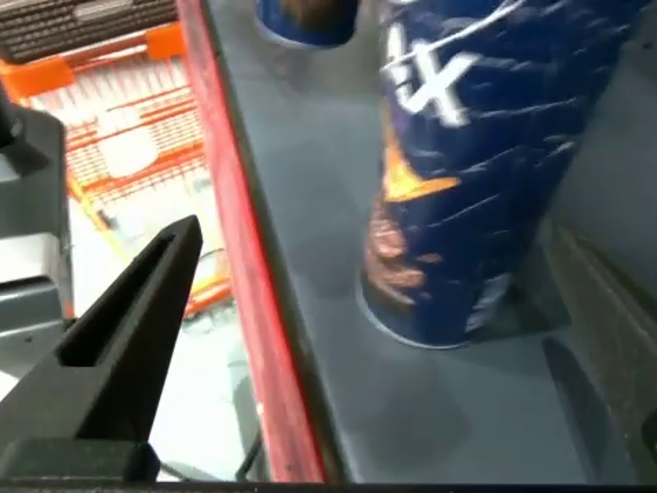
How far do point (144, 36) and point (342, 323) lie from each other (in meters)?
0.634

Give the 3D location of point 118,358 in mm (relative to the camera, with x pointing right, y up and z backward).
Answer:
(-37, -19, -79)

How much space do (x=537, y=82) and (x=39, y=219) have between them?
1.474 feet

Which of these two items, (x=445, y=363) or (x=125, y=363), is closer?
(x=125, y=363)

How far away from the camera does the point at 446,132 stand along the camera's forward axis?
0.390ft

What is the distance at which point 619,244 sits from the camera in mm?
229

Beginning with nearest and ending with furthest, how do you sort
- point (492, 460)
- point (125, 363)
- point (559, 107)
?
point (125, 363) < point (559, 107) < point (492, 460)

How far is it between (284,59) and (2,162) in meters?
0.314

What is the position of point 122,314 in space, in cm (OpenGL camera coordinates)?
(-4.1, -1.4, -9.1)

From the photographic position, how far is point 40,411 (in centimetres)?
6.9

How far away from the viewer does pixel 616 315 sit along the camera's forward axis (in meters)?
0.088

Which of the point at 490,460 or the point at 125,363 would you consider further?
the point at 490,460

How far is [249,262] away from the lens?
0.233 metres

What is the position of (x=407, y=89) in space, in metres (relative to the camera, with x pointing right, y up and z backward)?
(0.021, 0.043, -0.120)

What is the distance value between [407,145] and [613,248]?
16.2 centimetres

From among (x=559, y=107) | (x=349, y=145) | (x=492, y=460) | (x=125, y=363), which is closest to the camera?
(x=125, y=363)

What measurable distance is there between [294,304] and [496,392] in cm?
9.7

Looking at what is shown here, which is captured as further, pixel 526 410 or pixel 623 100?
pixel 623 100

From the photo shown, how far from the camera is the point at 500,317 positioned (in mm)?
207

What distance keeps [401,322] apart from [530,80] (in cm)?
11.3

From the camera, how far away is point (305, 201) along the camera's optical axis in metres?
0.252

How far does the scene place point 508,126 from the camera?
0.113 meters

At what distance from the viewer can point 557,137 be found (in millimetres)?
118
